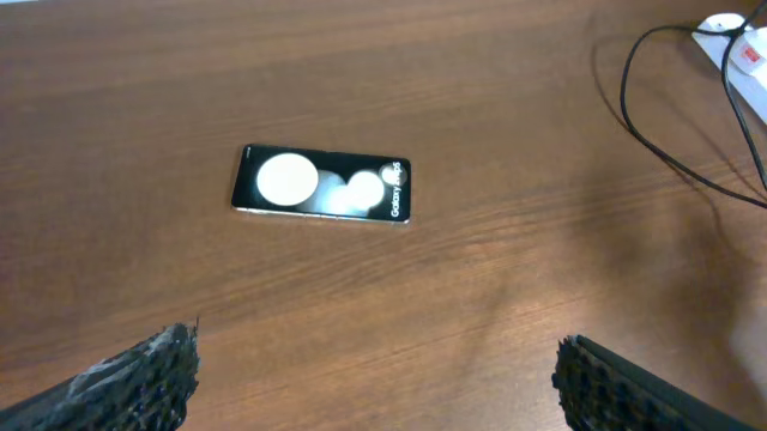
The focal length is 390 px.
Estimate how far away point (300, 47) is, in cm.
45.4
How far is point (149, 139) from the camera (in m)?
0.38
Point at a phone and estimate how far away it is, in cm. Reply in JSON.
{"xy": [296, 181], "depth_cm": 36.9}
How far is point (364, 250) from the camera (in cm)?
35.4
